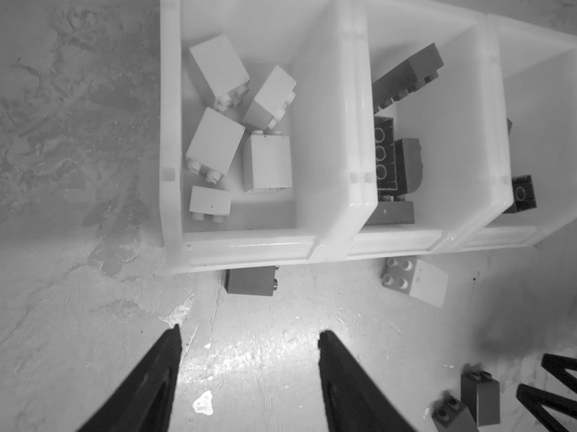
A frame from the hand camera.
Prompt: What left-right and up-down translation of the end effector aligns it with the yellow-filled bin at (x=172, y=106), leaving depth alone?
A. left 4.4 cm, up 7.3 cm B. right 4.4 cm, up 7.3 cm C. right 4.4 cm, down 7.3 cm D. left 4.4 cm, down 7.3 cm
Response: A

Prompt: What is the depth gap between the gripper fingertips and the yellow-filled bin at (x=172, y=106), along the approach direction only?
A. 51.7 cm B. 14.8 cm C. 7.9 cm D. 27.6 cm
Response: C

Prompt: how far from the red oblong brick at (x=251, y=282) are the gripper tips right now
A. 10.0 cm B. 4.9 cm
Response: A

